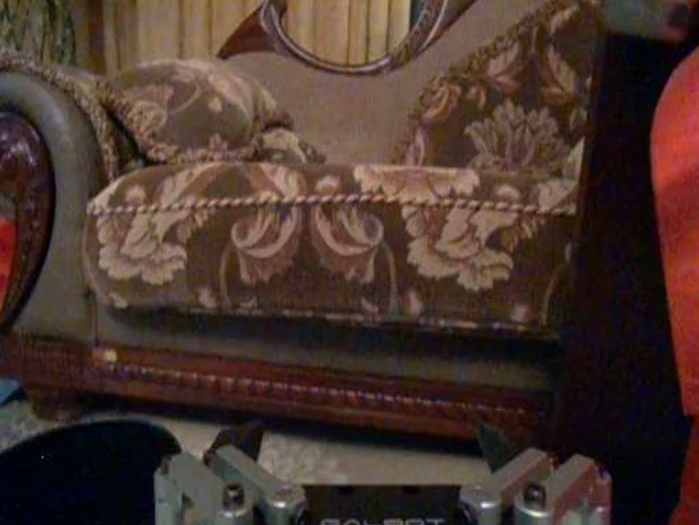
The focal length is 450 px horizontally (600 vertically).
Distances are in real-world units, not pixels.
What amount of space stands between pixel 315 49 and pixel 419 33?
0.741m

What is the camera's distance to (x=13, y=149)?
3.056ft

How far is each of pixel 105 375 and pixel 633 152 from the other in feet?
3.365

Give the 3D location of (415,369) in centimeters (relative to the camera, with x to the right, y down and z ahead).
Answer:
(13.6, 16.7, 92.6)

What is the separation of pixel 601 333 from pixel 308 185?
531mm

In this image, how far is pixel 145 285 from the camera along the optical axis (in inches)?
34.06

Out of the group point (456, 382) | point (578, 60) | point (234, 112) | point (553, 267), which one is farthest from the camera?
point (578, 60)

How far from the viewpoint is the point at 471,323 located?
795mm

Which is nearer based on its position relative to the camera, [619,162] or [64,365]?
[619,162]

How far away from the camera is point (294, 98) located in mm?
1698

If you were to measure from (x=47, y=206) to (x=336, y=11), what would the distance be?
65.15 inches

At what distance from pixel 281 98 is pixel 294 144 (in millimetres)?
274

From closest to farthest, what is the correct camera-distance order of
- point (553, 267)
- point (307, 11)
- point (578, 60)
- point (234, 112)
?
point (553, 267) → point (234, 112) → point (578, 60) → point (307, 11)

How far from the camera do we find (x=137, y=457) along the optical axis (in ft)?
1.822

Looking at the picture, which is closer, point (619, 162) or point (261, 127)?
point (619, 162)

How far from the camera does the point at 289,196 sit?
83.8 cm

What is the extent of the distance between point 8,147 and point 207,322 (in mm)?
497

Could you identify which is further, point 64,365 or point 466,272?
point 64,365

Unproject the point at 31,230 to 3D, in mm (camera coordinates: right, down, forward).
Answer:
(-684, -52, 951)

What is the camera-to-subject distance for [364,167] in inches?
34.58

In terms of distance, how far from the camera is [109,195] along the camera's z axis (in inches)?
34.94

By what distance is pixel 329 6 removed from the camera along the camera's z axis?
2.248m

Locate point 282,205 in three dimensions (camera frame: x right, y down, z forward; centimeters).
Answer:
(-12.4, -7.9, 83.5)
